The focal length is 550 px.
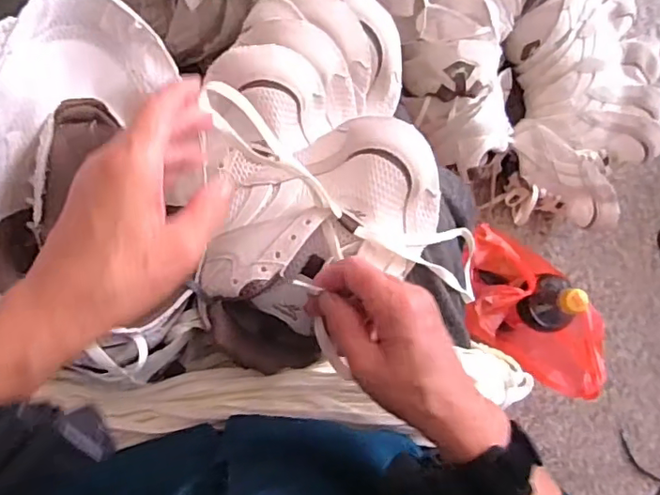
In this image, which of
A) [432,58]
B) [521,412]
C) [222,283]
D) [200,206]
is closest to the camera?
[200,206]

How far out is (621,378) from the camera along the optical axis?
891mm

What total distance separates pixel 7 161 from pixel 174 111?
4.19 inches

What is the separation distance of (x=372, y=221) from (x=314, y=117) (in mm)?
107

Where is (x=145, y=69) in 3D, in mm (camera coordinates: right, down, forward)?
(-115, -110, 344)

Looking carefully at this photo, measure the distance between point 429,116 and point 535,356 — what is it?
1.262 feet

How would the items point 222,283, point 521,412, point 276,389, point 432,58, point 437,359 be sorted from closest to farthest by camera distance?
point 437,359 < point 222,283 < point 276,389 < point 432,58 < point 521,412

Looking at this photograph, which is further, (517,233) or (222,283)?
(517,233)

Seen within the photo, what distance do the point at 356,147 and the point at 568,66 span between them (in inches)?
22.32

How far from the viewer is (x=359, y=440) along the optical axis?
40.0 centimetres

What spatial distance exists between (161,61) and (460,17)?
1.842ft

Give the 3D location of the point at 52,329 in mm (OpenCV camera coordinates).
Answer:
(-124, 37, 242)

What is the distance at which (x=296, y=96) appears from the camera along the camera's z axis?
1.380 feet

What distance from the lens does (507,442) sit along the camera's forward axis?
1.047ft

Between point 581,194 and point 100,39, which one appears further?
point 581,194

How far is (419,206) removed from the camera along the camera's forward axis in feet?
1.357

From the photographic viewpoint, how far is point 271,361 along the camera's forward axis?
418 millimetres

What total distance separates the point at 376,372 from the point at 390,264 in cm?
10.3

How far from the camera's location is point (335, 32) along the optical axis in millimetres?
453

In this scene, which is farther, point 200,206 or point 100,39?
point 100,39

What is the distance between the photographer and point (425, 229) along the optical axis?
421 mm

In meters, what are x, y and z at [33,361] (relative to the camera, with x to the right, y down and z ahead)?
(-0.132, 0.051, 0.241)

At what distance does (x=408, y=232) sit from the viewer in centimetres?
41.5
